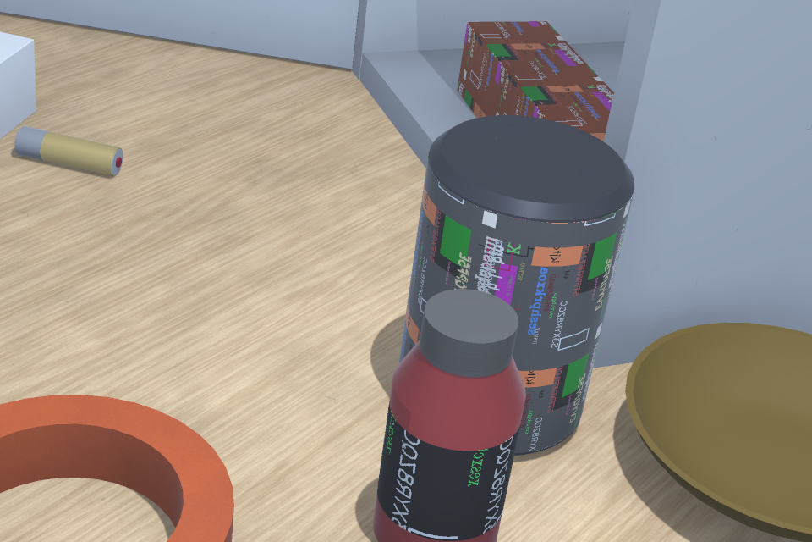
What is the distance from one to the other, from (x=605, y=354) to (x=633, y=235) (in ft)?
0.189

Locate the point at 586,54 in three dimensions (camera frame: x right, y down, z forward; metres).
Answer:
(0.107, -0.128, 0.813)

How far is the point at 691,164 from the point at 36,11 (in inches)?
17.15

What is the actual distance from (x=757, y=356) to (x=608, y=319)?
6.4 cm

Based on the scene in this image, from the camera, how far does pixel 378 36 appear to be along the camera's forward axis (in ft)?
2.542

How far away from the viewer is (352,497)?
0.488m

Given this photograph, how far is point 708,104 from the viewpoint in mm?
516

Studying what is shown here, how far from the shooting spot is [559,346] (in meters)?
0.488

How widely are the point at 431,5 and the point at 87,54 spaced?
0.196 m

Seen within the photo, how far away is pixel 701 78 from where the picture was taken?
1.668 ft

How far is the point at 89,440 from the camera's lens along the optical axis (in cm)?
47.1

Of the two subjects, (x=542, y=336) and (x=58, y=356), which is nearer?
(x=542, y=336)

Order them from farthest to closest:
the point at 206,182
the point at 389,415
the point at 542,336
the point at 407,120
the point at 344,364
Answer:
the point at 407,120 → the point at 206,182 → the point at 344,364 → the point at 542,336 → the point at 389,415

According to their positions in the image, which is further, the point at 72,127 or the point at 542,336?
the point at 72,127

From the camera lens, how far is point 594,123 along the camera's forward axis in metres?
0.637

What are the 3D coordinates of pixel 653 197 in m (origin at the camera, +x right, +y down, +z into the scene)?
(0.096, -0.028, 0.532)

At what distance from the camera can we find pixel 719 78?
0.511 metres

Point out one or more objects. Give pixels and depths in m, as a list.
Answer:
- battery (68, 151): 0.654 m
